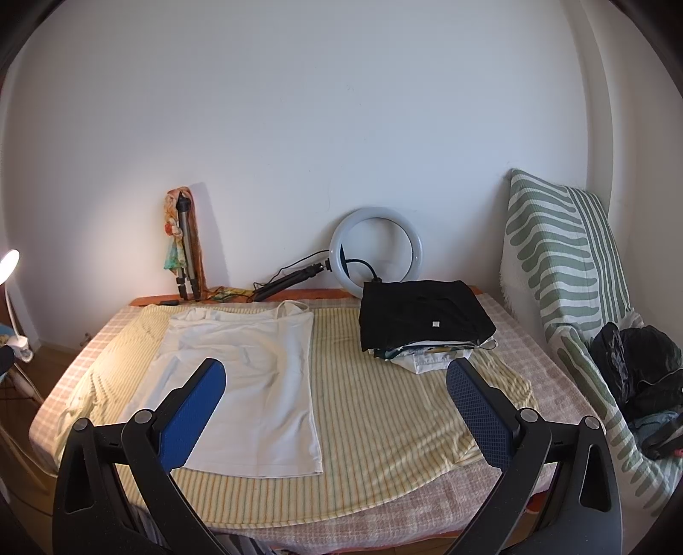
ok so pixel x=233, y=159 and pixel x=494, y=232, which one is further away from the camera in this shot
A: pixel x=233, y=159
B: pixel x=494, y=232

B

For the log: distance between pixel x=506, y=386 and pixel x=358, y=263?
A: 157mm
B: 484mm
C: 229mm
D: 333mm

B

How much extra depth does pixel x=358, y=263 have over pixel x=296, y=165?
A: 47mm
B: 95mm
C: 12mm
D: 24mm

B

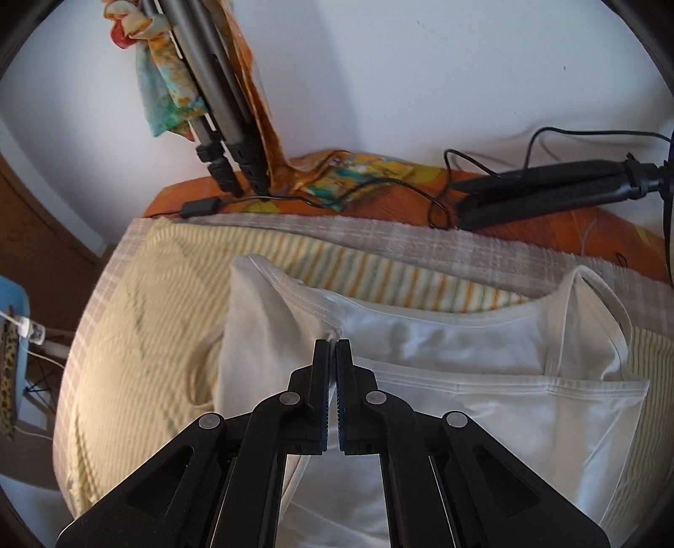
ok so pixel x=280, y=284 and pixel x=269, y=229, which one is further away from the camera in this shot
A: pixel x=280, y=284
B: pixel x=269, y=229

B

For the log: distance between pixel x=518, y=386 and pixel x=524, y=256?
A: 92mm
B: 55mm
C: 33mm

A

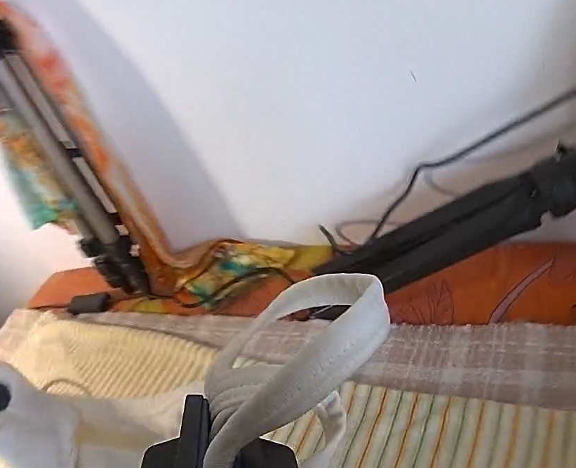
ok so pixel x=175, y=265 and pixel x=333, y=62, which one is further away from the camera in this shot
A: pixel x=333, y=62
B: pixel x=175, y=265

B

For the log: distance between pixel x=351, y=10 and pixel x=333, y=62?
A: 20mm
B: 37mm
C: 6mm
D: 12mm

B

